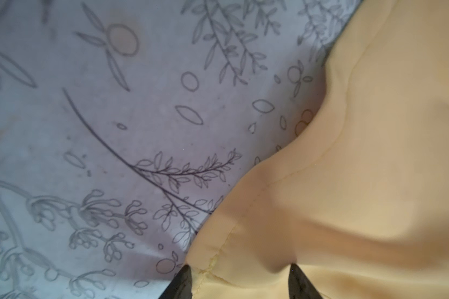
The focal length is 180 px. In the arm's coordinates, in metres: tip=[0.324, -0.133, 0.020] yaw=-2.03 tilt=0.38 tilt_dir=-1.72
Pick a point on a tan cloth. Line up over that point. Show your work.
Tan cloth: at (429, 163)
Going straight down, the gripper lands at: (242, 271)
Gap right in the image ≈ 0.093 m
Gap up in the image ≈ 0.051 m
Image right, in the arm's axes = (cos(yaw), sin(yaw)) = (cos(-2.03), sin(-2.03)) = (-0.443, -0.896)
Image up, in the arm's axes = (-sin(yaw), cos(yaw)) = (0.896, -0.443)
Move = gap right · image right + gap up · image up = 0.093 · (-0.443, -0.896) + 0.051 · (0.896, -0.443) = (0.004, -0.106) m
Goal = tip + move = (0.324, -0.133) + (0.004, -0.106) = (0.328, -0.239) m
Distance to move = √(0.004² + (-0.106)²) = 0.106 m
Lined up to begin with (within 0.02 m)? 0.106 ≥ 0.02, so no
